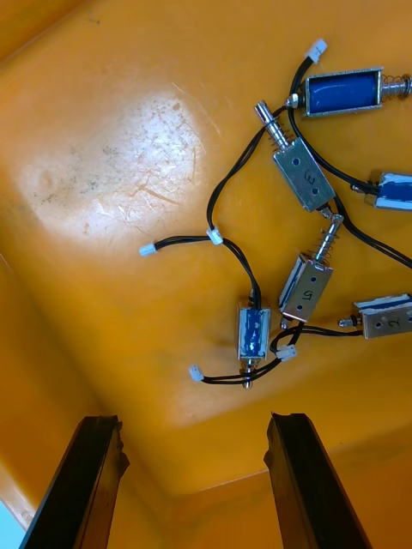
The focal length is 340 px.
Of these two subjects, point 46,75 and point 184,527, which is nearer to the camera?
point 46,75

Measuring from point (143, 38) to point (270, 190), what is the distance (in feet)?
0.292

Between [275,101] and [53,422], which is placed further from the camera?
[53,422]

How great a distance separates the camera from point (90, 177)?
6.64 inches

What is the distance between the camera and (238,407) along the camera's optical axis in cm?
19.9

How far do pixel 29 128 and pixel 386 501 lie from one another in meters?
0.255

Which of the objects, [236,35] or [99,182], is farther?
[99,182]

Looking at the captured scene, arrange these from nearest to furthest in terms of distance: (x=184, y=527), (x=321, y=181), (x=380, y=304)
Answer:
(x=321, y=181)
(x=380, y=304)
(x=184, y=527)

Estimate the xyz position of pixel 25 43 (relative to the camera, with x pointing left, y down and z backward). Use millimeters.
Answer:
(79, -103, -153)

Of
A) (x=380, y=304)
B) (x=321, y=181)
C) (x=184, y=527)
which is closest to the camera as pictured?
(x=321, y=181)

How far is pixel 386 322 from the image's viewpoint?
0.527 ft

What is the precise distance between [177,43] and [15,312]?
15.7 centimetres

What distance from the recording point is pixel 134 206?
6.71 inches

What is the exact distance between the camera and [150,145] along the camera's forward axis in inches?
6.35

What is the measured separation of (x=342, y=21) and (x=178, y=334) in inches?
6.47

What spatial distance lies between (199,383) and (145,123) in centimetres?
14.3

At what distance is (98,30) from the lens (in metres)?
0.150

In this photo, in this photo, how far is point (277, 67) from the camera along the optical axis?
146 millimetres

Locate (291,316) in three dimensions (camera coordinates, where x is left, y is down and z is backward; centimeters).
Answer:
(-4.5, 2.5, -16.4)

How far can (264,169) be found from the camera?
0.159m

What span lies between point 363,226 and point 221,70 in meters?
0.098

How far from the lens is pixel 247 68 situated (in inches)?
5.81

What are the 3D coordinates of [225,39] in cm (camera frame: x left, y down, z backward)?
(-1.2, -9.9, -14.5)
